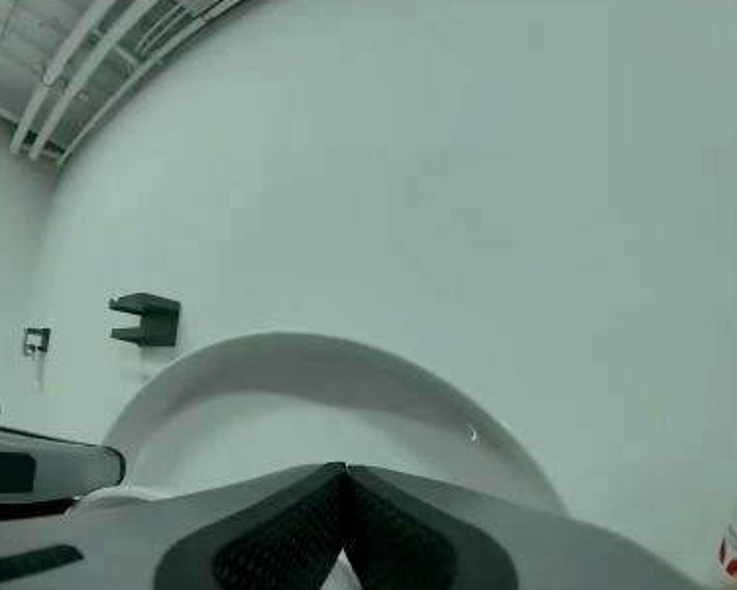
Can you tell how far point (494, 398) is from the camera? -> 321 millimetres
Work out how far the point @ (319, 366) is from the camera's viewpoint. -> 166 millimetres
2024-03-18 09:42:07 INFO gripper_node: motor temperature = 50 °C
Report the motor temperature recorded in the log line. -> The logged motor temperature is 50 °C.
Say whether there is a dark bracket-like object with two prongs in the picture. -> Yes, there is a dark two-pronged object on the left side.
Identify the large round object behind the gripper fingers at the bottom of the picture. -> It is a large white round dish, like a plate or shallow bowl.
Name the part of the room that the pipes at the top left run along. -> The ceiling.
